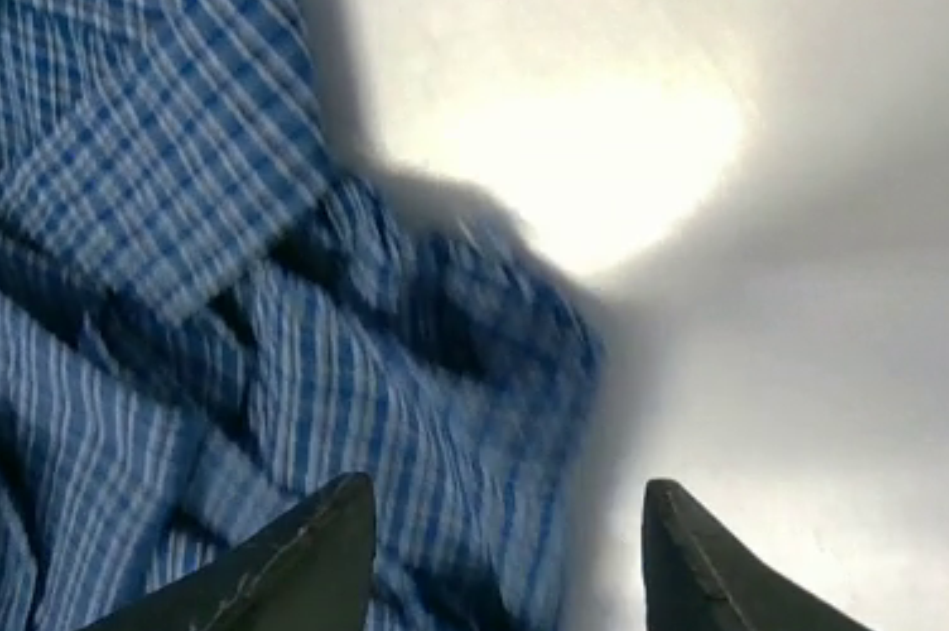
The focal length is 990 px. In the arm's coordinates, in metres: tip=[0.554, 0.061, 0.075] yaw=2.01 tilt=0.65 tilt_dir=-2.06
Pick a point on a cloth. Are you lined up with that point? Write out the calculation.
Cloth: pixel (61, 304)
Where the gripper would land if it went straight down: (624, 386)
Offset right in the image ≈ -0.119 m
Offset up in the image ≈ 0.011 m
Image right, in the arm's axes = (cos(yaw), sin(yaw)) = (cos(2.01), sin(2.01)) = (-0.425, 0.905)
Image up, in the arm's axes = (-sin(yaw), cos(yaw)) = (-0.905, -0.425)
Move = offset right × image right + offset up × image up = -0.119 × (-0.425, 0.905) + 0.011 × (-0.905, -0.425) = (0.041, -0.112) m
Goal = tip + move = (0.554, 0.061) + (0.041, -0.112) = (0.595, -0.051) m
Distance to move = √(0.041² + (-0.112)²) = 0.119 m
Lined up (within 0.02 m)? 0.119 ≥ 0.02, so no
